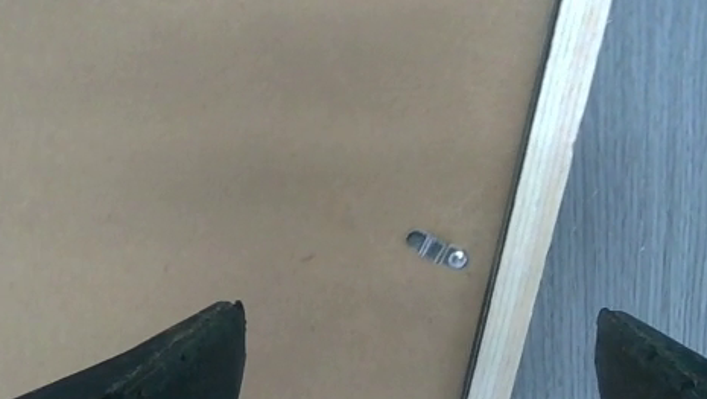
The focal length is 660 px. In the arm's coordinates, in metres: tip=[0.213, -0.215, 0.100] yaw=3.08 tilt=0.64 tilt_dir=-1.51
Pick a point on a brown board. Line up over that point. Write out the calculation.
Brown board: pixel (154, 84)
Spot straight below the gripper: (442, 239)
Offset right in the image ≈ -0.096 m
Offset up in the image ≈ 0.051 m
Image right, in the arm's axes = (cos(yaw), sin(yaw)) = (cos(3.08), sin(3.08)) = (-0.998, 0.062)
Image up, in the arm's axes = (-sin(yaw), cos(yaw)) = (-0.062, -0.998)
Move = offset right × image right + offset up × image up = -0.096 × (-0.998, 0.062) + 0.051 × (-0.062, -0.998) = (0.093, -0.057) m
New position = tip + move = (0.213, -0.215) + (0.093, -0.057) = (0.306, -0.272) m
Length of the move = √(0.093² + (-0.057)²) = 0.109 m
Lined up to begin with (within 0.02 m)? 0.109 ≥ 0.02, so no
